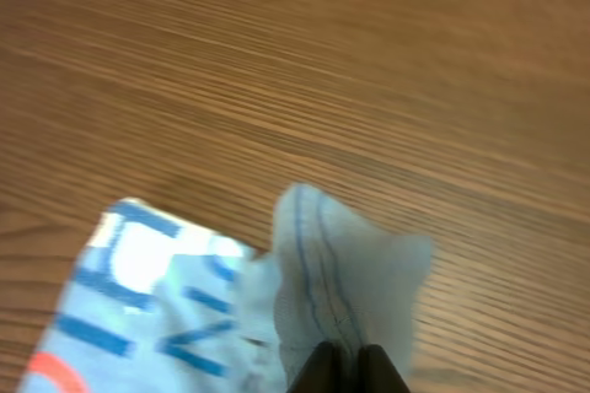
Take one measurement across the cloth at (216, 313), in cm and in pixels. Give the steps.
Real span ≈ 16.4 cm
Edge pixels: (58, 313), (411, 313)
Apparent span = 411 − 58 = 353 px
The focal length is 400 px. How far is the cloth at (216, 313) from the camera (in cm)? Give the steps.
Depth = focal length × real span ÷ apparent span = 400 × 16.4 ÷ 353 = 18.6 cm
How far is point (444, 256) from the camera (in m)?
0.21
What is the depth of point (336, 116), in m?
0.23
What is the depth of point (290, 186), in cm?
22.0
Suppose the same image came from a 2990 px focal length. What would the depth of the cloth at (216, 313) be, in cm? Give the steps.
Depth = focal length × real span ÷ apparent span = 2990 × 16.4 ÷ 353 = 138.9 cm
